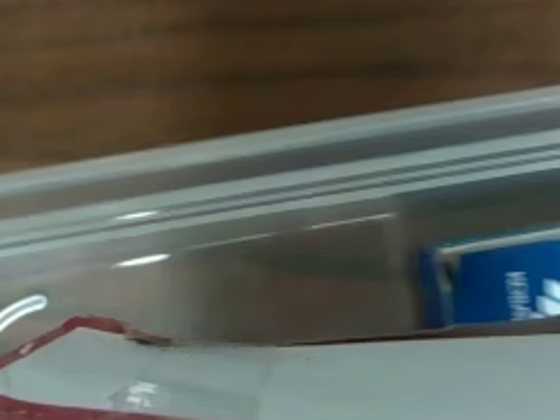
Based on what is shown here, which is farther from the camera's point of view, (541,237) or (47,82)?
(47,82)

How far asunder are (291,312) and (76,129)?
66 millimetres

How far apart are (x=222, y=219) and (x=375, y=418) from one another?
112mm

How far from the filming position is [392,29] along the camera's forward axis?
170mm

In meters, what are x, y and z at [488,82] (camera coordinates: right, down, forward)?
(0.049, -0.030, 0.169)

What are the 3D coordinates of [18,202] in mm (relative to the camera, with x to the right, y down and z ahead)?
(-61, -1, 172)

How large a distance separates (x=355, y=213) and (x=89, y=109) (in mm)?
67

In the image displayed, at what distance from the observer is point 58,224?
171mm

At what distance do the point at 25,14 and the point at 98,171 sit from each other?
40mm

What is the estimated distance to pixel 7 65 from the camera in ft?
0.569

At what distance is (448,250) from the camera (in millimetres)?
133

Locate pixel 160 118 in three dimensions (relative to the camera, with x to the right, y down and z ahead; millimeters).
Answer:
(-28, -21, 171)

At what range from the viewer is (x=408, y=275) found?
0.549 ft

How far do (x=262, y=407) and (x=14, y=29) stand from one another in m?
0.139

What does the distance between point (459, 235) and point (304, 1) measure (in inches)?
2.58

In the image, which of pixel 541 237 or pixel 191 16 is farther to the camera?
pixel 191 16

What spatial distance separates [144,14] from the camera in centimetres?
17.3

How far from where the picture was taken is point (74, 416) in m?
0.062

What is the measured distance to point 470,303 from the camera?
13.2 centimetres

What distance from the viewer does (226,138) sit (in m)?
0.170
